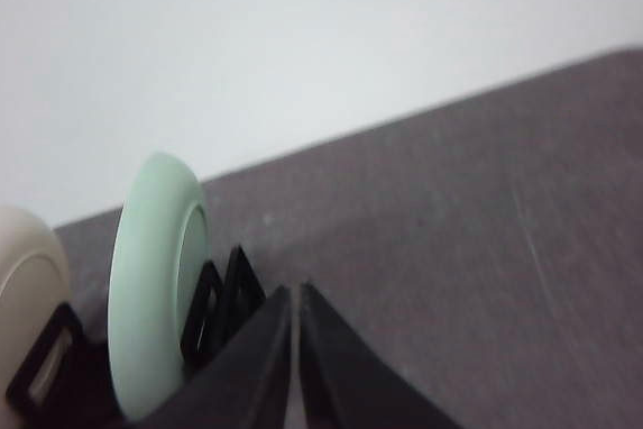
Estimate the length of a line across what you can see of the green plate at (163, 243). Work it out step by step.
Real size ≈ 17.1 cm
Opposite edges: (126, 417), (180, 162)
Apparent size = √((180 − 126)² + (417 − 162)²) = 261 px
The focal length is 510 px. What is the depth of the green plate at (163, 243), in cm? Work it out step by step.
Distance from the camera = focal length × real size / apparent size = 510 × 17.1 / 261 = 33.4 cm
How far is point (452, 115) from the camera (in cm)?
70.0
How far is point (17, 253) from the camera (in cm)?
38.7
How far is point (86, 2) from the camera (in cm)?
69.0
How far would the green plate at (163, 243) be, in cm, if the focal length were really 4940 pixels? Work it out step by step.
Distance from the camera = focal length × real size / apparent size = 4940 × 17.1 / 261 = 323.7 cm
